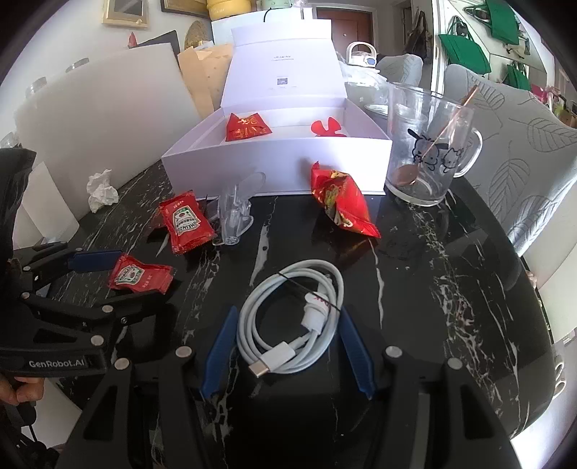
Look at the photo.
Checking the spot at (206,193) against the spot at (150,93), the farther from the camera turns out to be the spot at (150,93).
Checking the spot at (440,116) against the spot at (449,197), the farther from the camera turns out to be the spot at (449,197).
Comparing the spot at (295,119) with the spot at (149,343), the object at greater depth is the spot at (295,119).
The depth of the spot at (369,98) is 32.8 centimetres.
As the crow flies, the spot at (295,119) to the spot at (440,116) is 28.3 centimetres.
